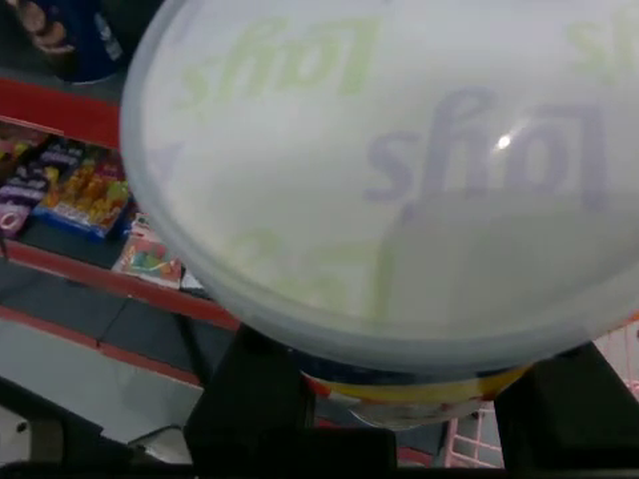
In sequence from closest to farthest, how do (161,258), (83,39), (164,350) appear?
1. (83,39)
2. (161,258)
3. (164,350)

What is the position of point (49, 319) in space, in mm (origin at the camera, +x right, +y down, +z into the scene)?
(-696, 211, 1208)

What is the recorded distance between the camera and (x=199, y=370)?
1.100 m

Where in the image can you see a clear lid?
[429,186]

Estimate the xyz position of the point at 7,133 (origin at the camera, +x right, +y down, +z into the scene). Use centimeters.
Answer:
(-63.9, -21.8, 97.0)

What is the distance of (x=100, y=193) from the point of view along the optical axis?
84.9cm

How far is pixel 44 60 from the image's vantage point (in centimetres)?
42.4

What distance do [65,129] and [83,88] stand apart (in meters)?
0.044

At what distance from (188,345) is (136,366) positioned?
176 mm

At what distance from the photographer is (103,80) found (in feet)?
1.321

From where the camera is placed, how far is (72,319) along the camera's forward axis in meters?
1.199

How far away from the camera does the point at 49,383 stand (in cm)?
120.7

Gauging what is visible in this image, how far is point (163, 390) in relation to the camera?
45.85 inches

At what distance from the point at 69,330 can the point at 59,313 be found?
60mm

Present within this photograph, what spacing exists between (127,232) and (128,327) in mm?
444

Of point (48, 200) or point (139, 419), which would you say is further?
point (139, 419)

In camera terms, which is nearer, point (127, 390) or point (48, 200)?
point (48, 200)

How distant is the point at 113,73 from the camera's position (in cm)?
40.6
